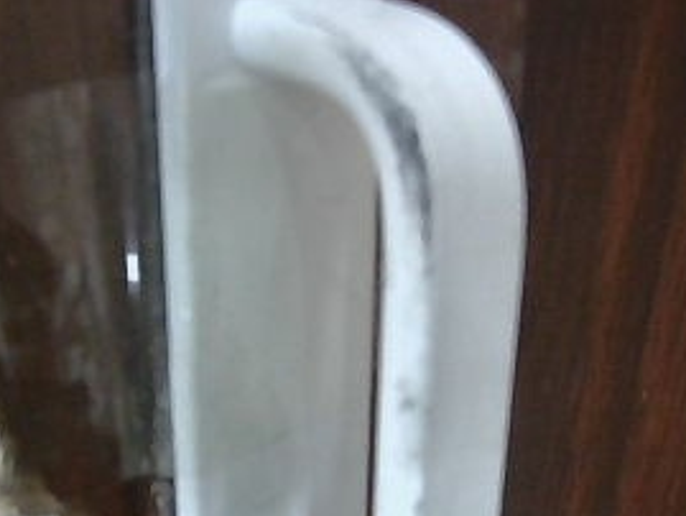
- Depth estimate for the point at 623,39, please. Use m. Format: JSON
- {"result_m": 0.204}
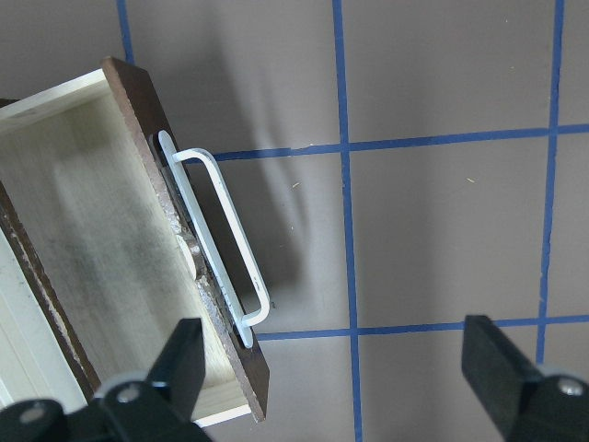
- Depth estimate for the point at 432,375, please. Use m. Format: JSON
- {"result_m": 0.562}
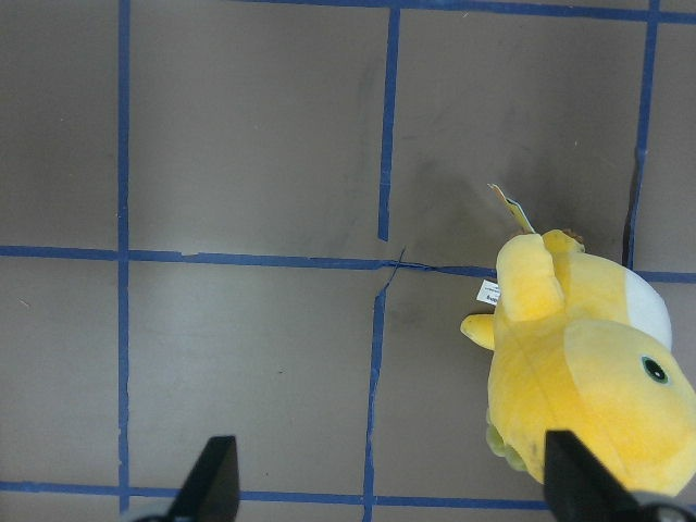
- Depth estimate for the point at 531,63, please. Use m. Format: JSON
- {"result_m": 0.455}
